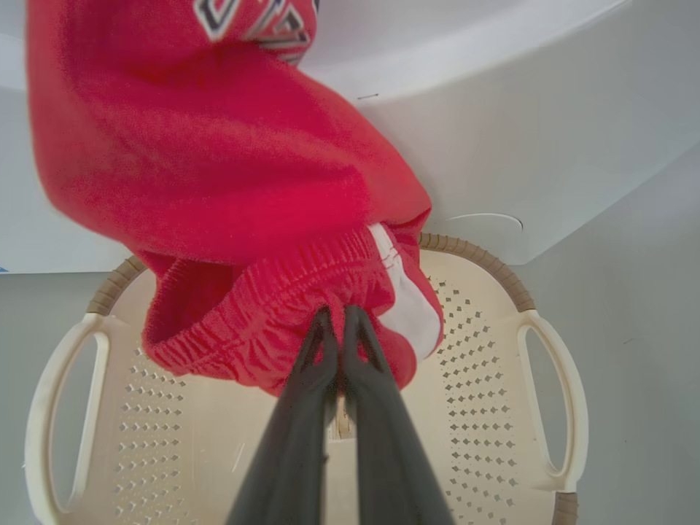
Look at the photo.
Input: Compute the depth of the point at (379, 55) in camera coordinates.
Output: 18.0cm
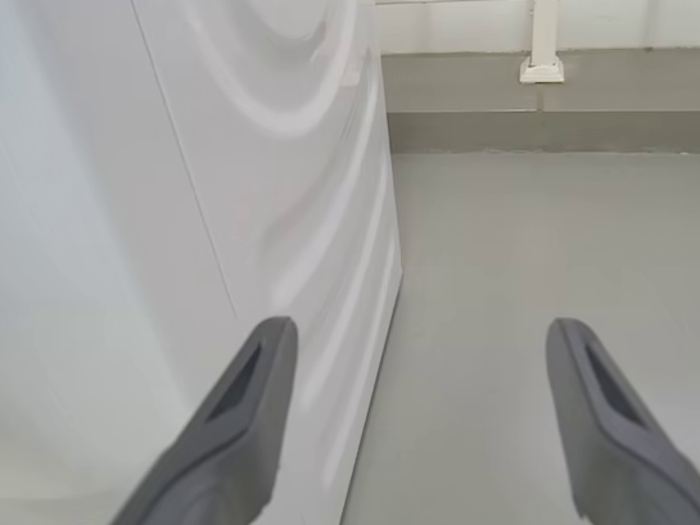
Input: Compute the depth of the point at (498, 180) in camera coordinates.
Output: 103.5cm
